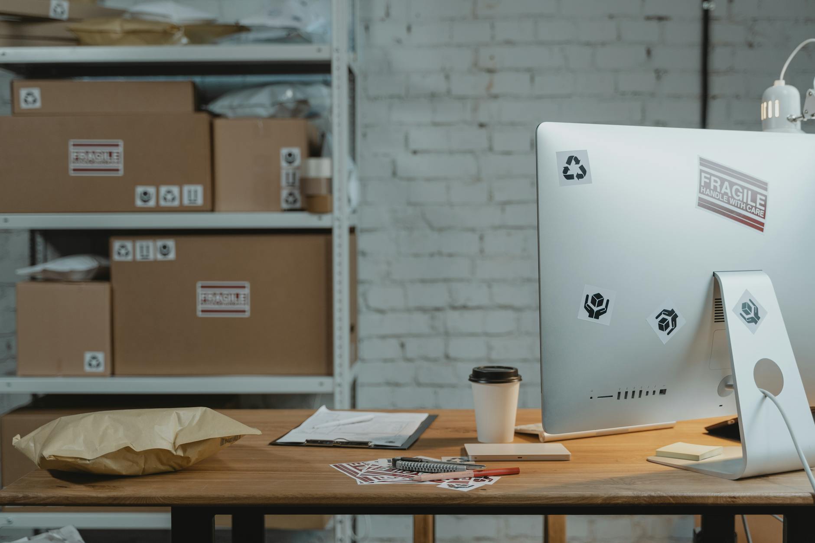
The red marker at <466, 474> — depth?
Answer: The depth is 1.18 m.
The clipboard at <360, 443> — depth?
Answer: The depth is 1.33 m.
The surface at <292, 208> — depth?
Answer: The depth is 2.12 m.
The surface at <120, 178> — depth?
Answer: The depth is 2.10 m.
